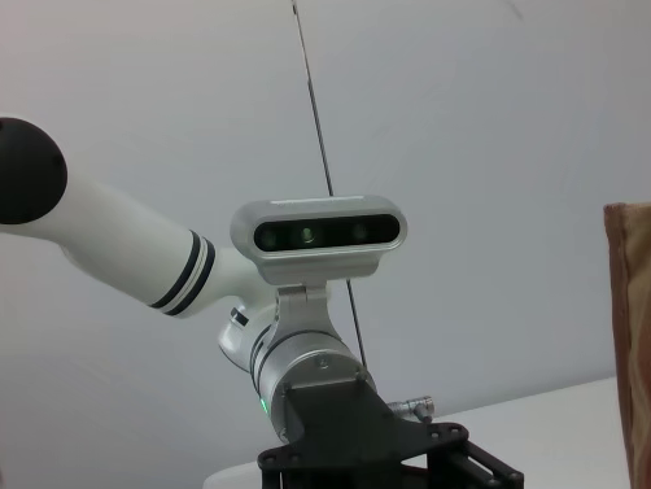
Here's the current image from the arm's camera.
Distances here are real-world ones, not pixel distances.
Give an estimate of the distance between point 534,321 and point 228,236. That's roughly 35.5 centimetres.
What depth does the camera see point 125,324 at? Roughly 84.8 centimetres from the viewpoint.
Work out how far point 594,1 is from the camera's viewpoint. 86.2 centimetres from the camera.
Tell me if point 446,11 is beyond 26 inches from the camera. yes
